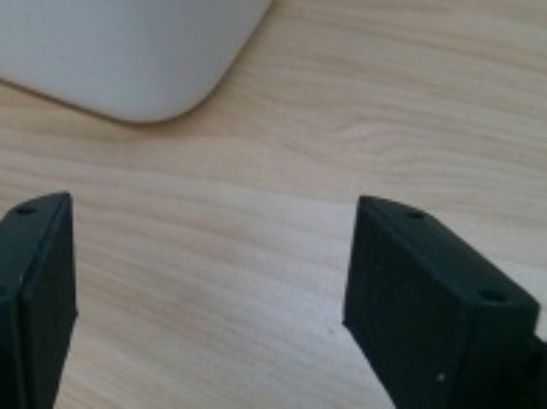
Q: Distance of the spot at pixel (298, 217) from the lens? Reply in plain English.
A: About 22.6 cm.
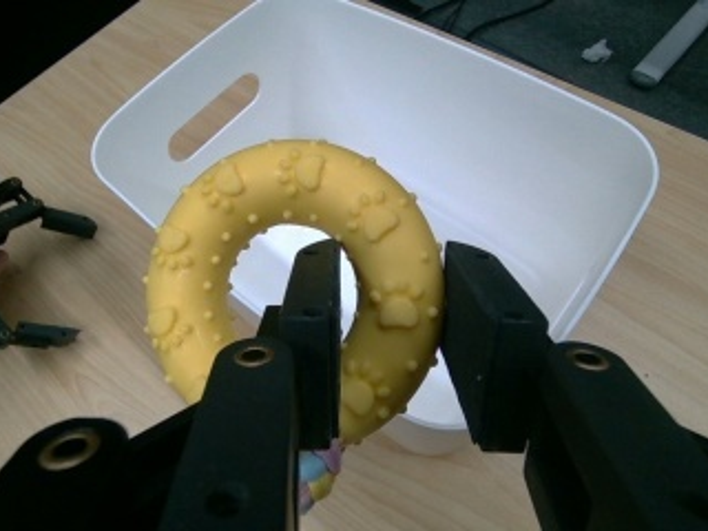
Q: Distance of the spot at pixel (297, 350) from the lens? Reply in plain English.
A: About 7.6 cm.
